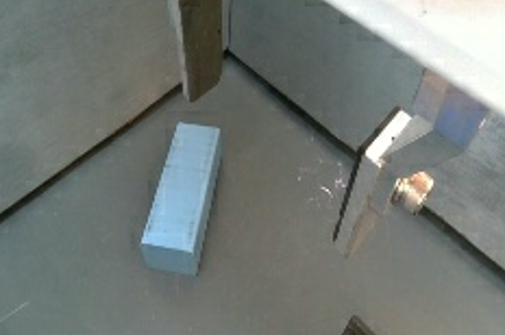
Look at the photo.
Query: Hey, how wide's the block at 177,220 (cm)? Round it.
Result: 4 cm
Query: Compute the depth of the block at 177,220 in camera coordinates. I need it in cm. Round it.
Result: 26 cm
